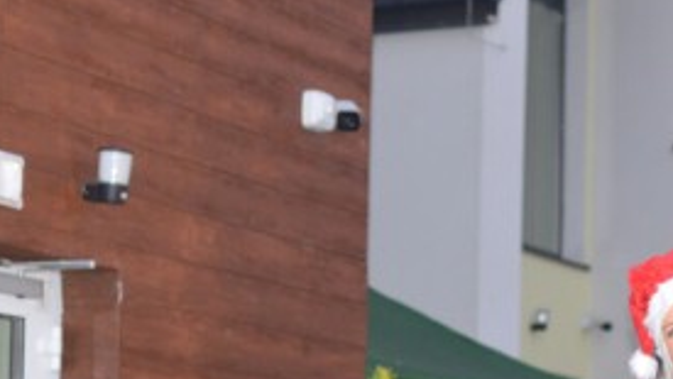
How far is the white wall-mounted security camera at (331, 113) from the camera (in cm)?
1068.8
